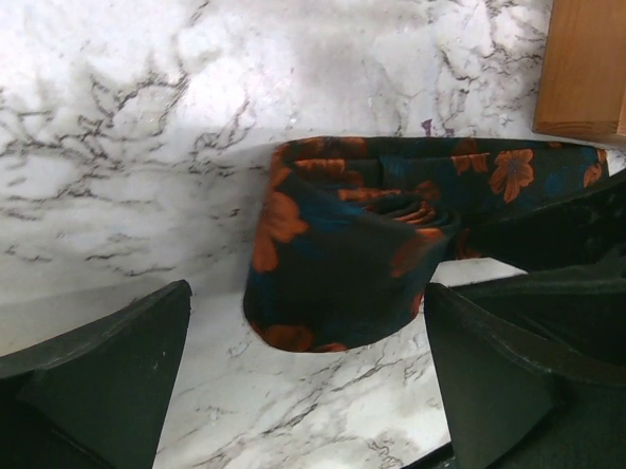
[request] Estimate the true distance between the loose roll at column 343, row 256 and the tray at column 602, row 55. Roughly is fine.
[reply] 20 cm.
[request] Along the viewing direction, how far away is the tray at column 602, row 55? Roughly is fine.
[reply] 22 cm.
[request] ok so the surface at column 0, row 415 and the loose roll at column 343, row 256, which one is further away from the camera in this shot
[reply] The loose roll at column 343, row 256.
[request] Tell me how far into the scene the surface at column 507, row 316 sits, measured from the camera. Roughly is fine.
[reply] 16 cm.
[request] Which of the surface at column 1, row 40 or the surface at column 29, row 399 is the shorter distance from the camera?
[reply] The surface at column 29, row 399.
[request] Tell me the distance from the viewpoint to the surface at column 296, row 335. Roughly is fine.
[reply] 14 cm.
